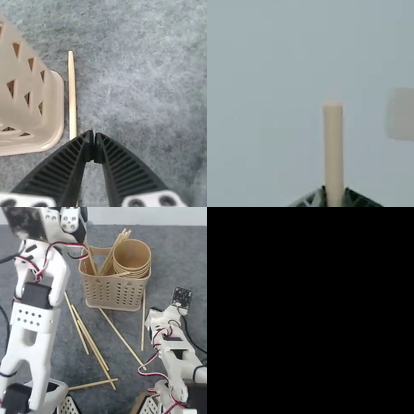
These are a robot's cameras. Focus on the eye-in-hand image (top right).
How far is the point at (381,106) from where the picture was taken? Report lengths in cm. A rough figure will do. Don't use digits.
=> forty-three centimetres
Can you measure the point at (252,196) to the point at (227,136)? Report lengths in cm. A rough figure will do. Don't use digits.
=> seven centimetres
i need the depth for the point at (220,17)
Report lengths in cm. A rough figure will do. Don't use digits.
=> forty-one centimetres
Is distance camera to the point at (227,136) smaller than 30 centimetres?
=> no
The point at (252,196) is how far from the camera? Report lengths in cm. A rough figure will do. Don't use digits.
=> forty-two centimetres
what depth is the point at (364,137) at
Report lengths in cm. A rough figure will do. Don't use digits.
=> forty-three centimetres
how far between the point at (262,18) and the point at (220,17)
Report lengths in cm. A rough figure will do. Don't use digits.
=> four centimetres
